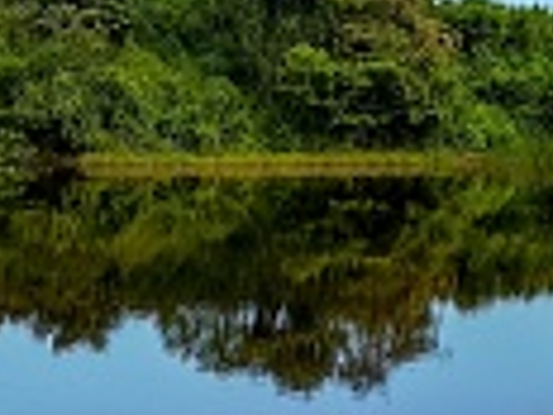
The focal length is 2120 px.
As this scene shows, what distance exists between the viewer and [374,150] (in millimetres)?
58075

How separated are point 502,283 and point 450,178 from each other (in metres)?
26.6

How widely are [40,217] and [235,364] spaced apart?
17.0 m

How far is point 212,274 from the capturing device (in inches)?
984

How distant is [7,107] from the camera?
52233mm

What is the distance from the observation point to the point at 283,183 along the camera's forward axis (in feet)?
154

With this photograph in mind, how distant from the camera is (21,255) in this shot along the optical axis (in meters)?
26.8

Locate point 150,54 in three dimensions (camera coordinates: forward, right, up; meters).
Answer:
(58.70, -3.58, 4.24)

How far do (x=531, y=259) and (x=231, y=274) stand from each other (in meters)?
4.99

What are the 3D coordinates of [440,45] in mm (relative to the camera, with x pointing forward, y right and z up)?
(59701, 4440, 4516)

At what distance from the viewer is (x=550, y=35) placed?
223 ft

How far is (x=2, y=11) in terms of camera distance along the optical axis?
184 ft

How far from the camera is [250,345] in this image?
61.2 ft

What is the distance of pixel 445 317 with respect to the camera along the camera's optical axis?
69.6 ft

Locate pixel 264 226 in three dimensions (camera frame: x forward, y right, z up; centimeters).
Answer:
(3297, -24, -29)
